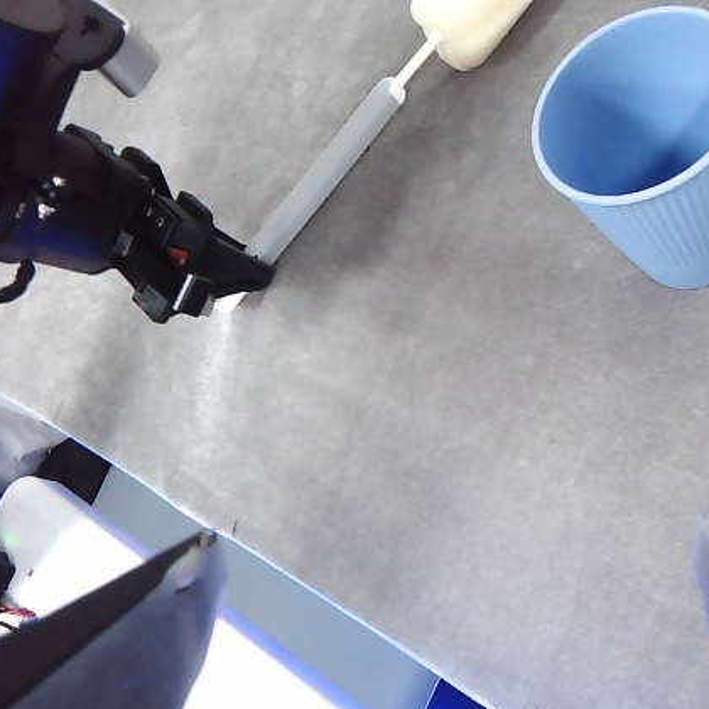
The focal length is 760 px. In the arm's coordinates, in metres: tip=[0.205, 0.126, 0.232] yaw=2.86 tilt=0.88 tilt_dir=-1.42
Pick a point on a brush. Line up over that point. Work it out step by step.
Brush: at (326, 169)
Spot straight below the gripper: (702, 658)
Error right in the picture ≈ -0.206 m
Error up in the picture ≈ 0.312 m
Picture right, in the arm's axes = (cos(yaw), sin(yaw)) = (cos(2.86), sin(2.86)) = (-0.961, 0.278)
Picture up, in the arm's axes = (-sin(yaw), cos(yaw)) = (-0.278, -0.961)
Move = error right × picture right + error up × picture up = -0.206 × (-0.961, 0.278) + 0.312 × (-0.278, -0.961) = (0.111, -0.357) m
Goal = tip + move = (0.205, 0.126) + (0.111, -0.357) = (0.316, -0.231) m
Distance to move = √(0.111² + (-0.357)²) = 0.374 m
Lined up before moving (within 0.02 m)? 0.374 ≥ 0.02, so no
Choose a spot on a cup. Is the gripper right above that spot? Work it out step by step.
Cup: at (689, 228)
Spot straight below the gripper: (702, 658)
Error right in the picture ≈ 0.027 m
Error up in the picture ≈ 0.151 m
Picture right, in the arm's axes = (cos(yaw), sin(yaw)) = (cos(2.86), sin(2.86)) = (-0.961, 0.278)
Picture up, in the arm's axes = (-sin(yaw), cos(yaw)) = (-0.278, -0.961)
Move = error right × picture right + error up × picture up = 0.027 × (-0.961, 0.278) + 0.151 × (-0.278, -0.961) = (-0.068, -0.138) m
Goal = tip + move = (0.205, 0.126) + (-0.068, -0.138) = (0.137, -0.012) m
Distance to move = √((-0.068)² + (-0.138)²) = 0.154 m
Lined up (within 0.02 m)? 0.154 ≥ 0.02, so no
